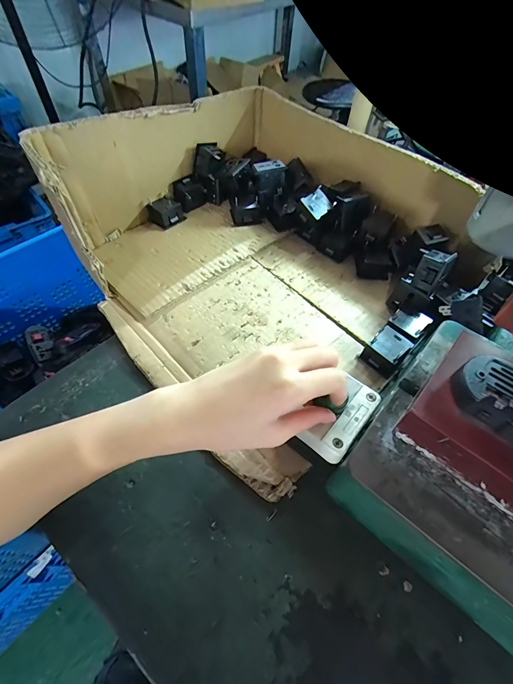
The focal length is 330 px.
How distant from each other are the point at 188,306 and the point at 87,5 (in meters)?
1.549

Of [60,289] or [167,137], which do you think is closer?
[167,137]

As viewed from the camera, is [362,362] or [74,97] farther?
[74,97]

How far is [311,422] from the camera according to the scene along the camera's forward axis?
242 millimetres

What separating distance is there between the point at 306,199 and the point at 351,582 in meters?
0.398

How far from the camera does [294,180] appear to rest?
0.486m

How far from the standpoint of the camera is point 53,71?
4.032 feet

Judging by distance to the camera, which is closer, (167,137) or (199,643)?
(199,643)

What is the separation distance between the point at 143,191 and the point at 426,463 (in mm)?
453

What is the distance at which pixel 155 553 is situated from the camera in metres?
0.248

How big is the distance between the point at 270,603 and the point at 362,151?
19.53 inches

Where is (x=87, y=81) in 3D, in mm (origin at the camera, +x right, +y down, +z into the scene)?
(-675, -1039, 1316)

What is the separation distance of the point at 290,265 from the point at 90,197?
25.8 centimetres

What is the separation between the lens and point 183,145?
1.470ft

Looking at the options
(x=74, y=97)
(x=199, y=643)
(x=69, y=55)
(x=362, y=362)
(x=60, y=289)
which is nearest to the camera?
(x=199, y=643)

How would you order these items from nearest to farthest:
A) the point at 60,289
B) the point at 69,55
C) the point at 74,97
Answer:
the point at 60,289
the point at 69,55
the point at 74,97

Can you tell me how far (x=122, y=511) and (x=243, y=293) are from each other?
0.254 meters

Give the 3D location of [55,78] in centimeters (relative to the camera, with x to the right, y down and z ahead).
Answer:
(-76.8, -100.9, 126.4)

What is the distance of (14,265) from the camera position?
0.637 m

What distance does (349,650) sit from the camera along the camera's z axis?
0.224 metres

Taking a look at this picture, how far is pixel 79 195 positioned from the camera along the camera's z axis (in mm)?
388

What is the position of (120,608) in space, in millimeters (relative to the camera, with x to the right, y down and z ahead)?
(-93, 183, 227)

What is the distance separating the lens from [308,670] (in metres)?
0.217
